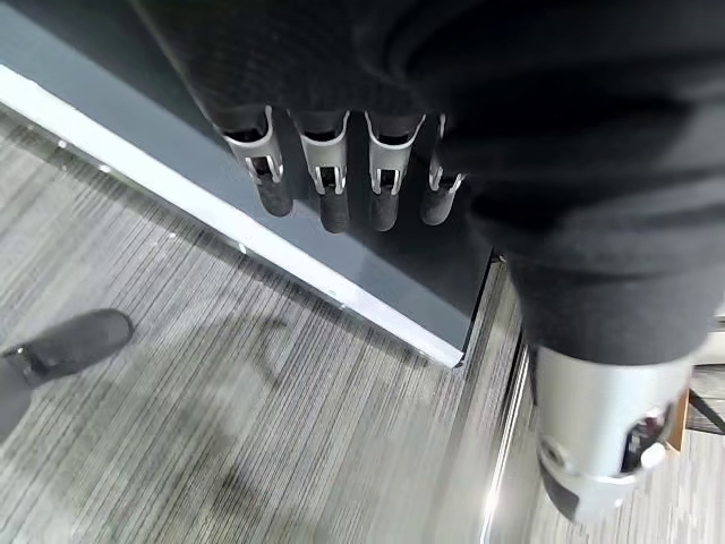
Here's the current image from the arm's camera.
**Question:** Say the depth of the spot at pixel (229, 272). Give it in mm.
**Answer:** About 528 millimetres.

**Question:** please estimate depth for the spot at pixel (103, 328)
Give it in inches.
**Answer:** About 17.9 inches.

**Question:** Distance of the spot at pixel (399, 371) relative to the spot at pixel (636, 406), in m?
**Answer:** About 0.577 metres.

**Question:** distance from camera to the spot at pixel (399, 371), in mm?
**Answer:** About 631 millimetres.

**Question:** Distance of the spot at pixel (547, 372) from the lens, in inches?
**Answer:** About 2.9 inches.

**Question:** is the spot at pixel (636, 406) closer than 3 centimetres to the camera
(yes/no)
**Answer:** No.

